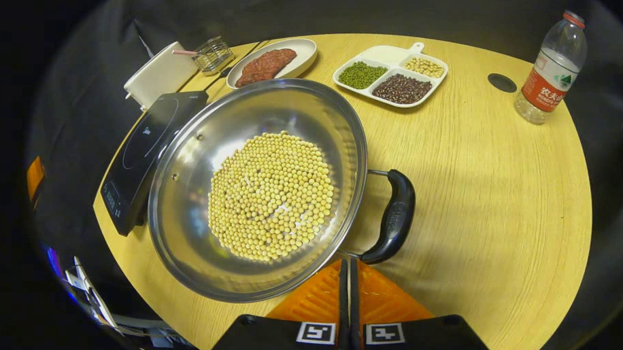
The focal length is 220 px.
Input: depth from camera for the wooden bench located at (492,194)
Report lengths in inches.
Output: It's about 6.7 in away.
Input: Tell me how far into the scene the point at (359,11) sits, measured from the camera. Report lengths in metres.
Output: I'd estimate 0.360 m.
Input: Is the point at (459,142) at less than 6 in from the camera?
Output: no
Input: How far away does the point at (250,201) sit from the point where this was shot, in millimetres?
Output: It's about 250 mm away.
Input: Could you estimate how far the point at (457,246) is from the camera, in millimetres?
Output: Depth: 161 mm.
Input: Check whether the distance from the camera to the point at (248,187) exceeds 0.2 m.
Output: yes
